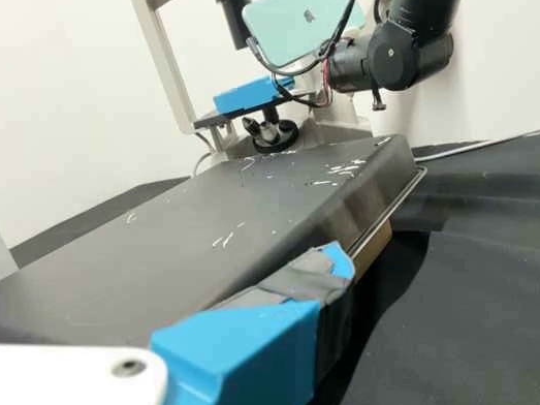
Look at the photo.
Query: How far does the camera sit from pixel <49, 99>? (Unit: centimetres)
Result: 113.0 centimetres
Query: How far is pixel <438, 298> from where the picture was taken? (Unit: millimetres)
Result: 367 millimetres
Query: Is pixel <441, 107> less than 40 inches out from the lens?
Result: yes
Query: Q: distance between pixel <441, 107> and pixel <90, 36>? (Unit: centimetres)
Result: 85.7 centimetres
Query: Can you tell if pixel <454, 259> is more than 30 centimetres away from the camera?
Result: yes
